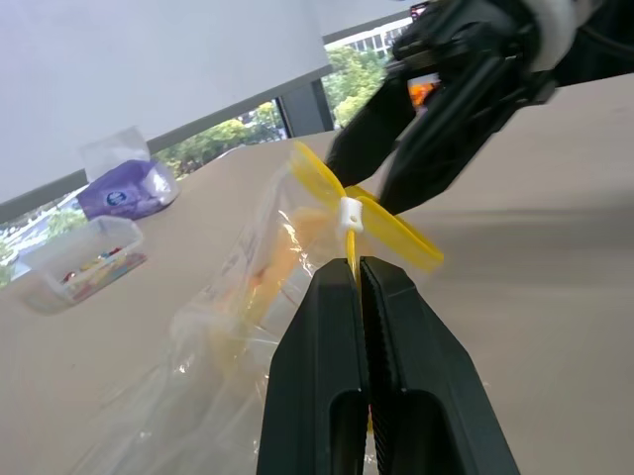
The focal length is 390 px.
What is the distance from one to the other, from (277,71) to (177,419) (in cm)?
101.1

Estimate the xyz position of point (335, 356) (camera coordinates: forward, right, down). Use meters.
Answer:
(0.063, 0.003, 0.018)

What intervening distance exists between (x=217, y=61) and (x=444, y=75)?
0.864 metres

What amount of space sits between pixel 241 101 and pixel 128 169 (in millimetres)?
488

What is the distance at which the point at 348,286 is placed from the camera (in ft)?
0.261

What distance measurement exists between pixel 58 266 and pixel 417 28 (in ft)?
1.412

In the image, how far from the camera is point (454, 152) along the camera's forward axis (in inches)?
5.96

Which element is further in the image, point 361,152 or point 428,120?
point 361,152

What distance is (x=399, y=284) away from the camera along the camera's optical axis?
0.259 feet

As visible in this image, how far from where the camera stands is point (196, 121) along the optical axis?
0.869 meters

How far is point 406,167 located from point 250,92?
926 millimetres

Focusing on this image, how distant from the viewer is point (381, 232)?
137 millimetres

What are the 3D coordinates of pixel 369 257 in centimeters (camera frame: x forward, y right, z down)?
(9.4, 1.3, 0.3)

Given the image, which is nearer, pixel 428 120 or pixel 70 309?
pixel 428 120

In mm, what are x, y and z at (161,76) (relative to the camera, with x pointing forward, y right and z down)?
(799, -317, -349)

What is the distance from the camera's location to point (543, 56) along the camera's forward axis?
0.500 ft

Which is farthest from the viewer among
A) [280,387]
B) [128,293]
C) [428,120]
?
[128,293]

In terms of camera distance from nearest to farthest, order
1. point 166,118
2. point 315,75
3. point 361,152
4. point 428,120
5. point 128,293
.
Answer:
point 428,120
point 361,152
point 128,293
point 166,118
point 315,75

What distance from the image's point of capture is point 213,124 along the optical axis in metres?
0.918

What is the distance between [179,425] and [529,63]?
0.740 feet

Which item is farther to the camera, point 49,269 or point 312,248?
point 49,269

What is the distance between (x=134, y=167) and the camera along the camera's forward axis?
54.3 cm

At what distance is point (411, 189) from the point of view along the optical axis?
151mm
